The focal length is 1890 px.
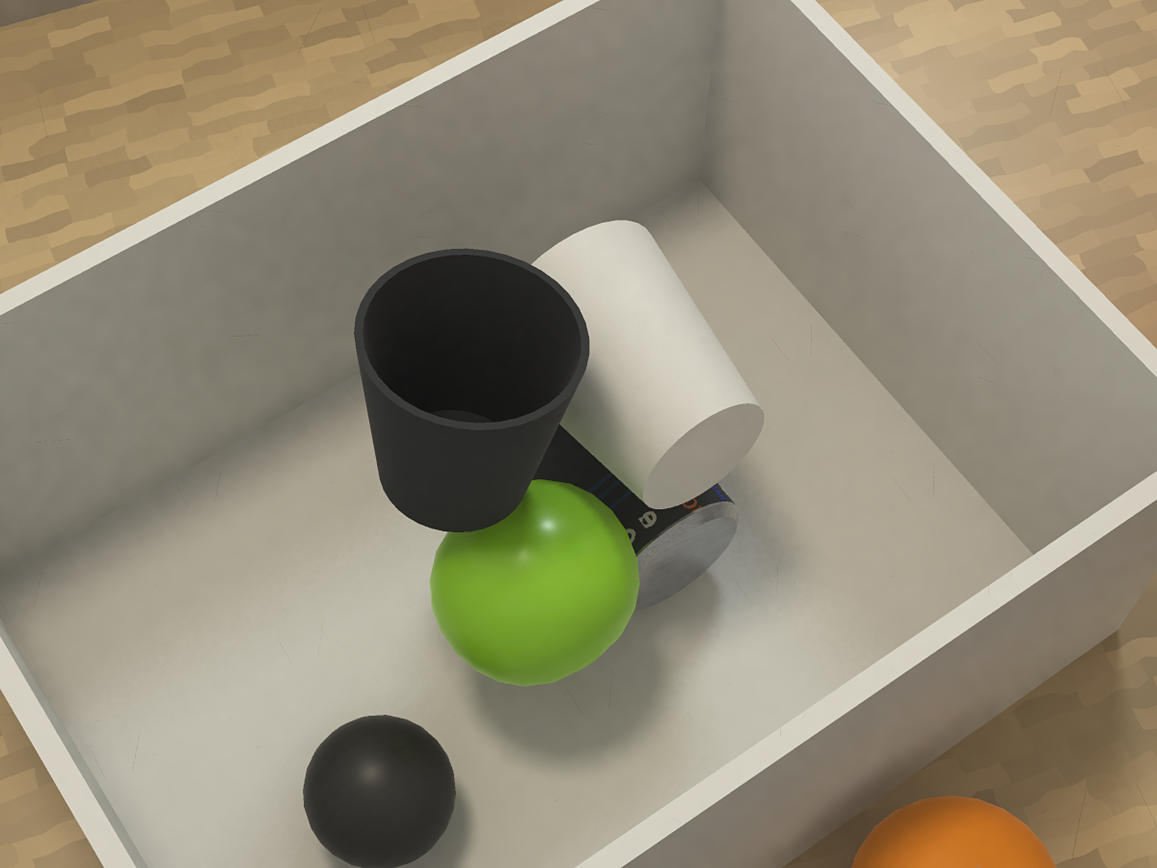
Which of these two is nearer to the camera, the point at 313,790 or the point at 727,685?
the point at 313,790

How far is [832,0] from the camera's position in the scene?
98.0 centimetres

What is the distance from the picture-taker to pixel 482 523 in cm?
69.9

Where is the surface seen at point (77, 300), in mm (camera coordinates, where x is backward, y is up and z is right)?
(-701, 50, -186)

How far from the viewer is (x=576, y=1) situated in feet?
2.478

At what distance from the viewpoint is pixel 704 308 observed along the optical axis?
0.884 meters

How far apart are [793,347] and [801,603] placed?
0.129 meters

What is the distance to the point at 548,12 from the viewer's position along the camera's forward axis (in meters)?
0.752

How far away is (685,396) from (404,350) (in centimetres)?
10.5

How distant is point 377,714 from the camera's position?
785 millimetres

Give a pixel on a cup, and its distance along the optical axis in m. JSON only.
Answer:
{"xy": [650, 369], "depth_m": 0.703}

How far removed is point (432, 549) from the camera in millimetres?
822

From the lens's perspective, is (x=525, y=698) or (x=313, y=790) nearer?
(x=313, y=790)

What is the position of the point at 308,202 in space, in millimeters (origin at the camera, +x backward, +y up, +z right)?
(-741, 91, -106)

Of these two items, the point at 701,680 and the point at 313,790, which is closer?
the point at 313,790

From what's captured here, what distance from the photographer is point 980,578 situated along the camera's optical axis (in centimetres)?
81.8

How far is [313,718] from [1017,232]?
34.4cm

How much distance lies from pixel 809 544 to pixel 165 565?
0.919 ft
